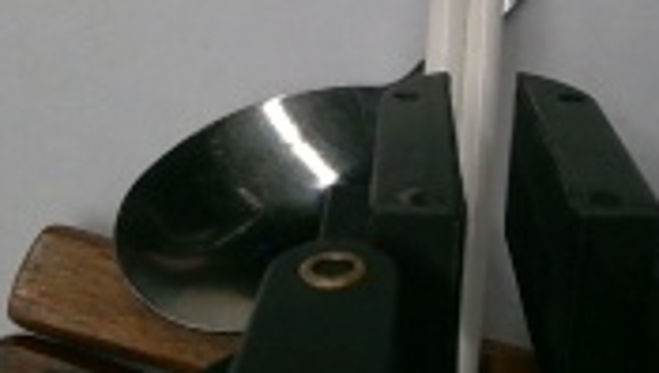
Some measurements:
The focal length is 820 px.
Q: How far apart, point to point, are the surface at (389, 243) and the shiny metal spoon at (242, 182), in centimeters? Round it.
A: The distance is about 3 centimeters.
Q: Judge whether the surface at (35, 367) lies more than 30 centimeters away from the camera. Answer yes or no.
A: No
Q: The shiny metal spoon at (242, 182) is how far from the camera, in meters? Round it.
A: It's about 0.10 meters away.
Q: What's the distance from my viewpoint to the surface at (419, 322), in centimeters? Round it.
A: I'd say 7 centimeters.
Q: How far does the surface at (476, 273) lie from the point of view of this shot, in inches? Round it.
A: 4 inches, roughly.
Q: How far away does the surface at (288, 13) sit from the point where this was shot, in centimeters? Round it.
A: Roughly 14 centimeters from the viewpoint.
